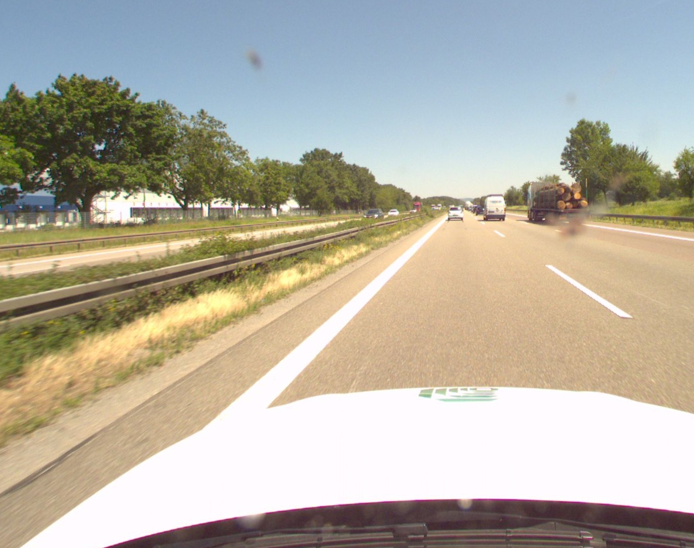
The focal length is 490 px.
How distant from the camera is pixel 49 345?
5624mm

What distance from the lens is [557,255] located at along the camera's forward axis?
13.9 meters

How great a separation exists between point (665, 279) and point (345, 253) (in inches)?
354

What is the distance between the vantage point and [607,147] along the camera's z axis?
56.7 m

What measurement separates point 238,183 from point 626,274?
7227 cm

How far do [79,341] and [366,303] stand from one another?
369cm

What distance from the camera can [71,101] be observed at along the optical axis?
5170 cm

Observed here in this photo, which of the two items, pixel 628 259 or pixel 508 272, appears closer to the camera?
pixel 508 272

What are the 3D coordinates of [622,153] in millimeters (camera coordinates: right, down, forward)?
(32289, -13598, 50834)

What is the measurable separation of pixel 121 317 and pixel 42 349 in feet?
3.80

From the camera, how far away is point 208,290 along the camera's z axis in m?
8.74

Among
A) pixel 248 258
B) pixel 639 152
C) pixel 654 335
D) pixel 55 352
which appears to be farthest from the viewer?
pixel 639 152

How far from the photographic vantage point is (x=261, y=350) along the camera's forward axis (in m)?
5.74

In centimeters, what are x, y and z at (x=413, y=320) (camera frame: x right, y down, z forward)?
(95, 61, 668)

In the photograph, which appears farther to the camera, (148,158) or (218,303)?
(148,158)

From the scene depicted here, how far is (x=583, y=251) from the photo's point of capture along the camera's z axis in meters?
14.8

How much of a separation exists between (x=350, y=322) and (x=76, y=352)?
2.90 metres

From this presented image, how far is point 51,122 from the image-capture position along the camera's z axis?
2070 inches

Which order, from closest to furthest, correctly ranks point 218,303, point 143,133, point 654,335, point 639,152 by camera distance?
point 654,335
point 218,303
point 639,152
point 143,133

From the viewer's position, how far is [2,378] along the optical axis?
16.4 feet

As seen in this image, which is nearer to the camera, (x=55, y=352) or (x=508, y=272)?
(x=55, y=352)

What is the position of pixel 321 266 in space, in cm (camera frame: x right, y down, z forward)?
(-52, -22, 1307)

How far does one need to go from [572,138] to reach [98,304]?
72253 millimetres
